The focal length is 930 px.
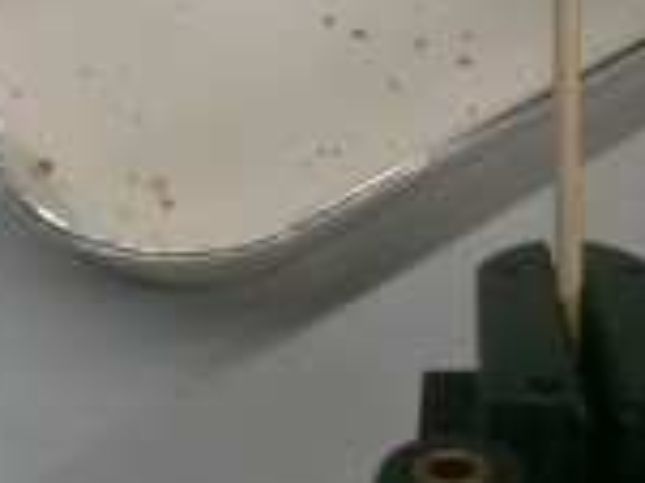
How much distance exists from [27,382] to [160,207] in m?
0.03

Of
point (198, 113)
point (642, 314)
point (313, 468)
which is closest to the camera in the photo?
point (642, 314)

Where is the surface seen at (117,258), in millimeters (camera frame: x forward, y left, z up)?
(130, 27, -2)

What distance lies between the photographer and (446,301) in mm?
147

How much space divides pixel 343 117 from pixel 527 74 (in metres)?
0.04

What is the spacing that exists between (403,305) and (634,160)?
0.05m

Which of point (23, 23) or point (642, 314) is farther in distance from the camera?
point (23, 23)

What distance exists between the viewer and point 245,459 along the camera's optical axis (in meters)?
0.13

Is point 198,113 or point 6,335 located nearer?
point 6,335

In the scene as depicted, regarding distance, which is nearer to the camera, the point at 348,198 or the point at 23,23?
the point at 348,198

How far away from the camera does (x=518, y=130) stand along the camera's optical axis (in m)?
0.15

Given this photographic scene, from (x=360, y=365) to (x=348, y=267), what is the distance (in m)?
0.02

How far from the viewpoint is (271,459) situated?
0.13m

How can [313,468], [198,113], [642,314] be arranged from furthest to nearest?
[198,113] > [313,468] > [642,314]

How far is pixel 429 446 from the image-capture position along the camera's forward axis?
0.07 metres

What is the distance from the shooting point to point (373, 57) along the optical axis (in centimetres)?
17.2

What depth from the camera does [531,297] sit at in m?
0.09

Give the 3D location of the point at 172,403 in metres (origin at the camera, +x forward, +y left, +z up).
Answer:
(0.136, 0.021, -0.023)

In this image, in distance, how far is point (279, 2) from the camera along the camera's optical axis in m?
0.18

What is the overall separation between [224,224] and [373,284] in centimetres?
2.5

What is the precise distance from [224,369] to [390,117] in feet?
0.18

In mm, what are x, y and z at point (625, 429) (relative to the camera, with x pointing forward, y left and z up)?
(71, -24, -15)

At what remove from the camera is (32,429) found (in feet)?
0.44
